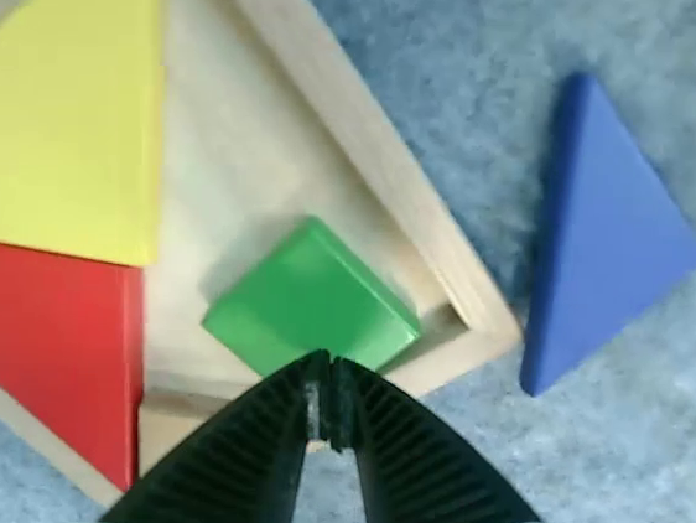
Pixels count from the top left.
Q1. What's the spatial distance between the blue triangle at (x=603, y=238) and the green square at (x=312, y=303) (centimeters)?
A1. 6.2 centimeters

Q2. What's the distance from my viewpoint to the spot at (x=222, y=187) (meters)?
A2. 0.120 meters

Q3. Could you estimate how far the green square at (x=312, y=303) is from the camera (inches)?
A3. 4.8 inches

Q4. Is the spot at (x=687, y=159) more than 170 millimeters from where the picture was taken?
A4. no

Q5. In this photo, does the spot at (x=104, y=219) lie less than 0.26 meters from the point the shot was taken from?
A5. yes

